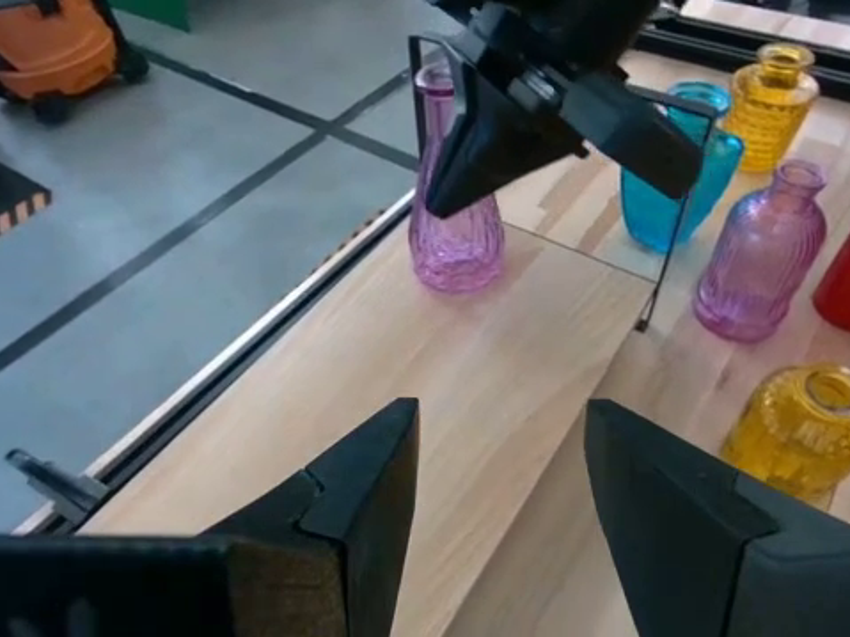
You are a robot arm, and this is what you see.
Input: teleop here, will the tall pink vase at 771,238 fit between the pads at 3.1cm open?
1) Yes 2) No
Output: 2
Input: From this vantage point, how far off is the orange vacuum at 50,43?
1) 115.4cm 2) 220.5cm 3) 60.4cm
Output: 2
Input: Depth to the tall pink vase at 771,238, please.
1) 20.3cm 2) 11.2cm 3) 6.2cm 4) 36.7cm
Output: 4
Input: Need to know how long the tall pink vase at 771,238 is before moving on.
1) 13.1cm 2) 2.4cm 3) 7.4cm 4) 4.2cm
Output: 1
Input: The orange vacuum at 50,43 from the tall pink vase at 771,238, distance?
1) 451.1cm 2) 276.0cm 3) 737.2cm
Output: 2
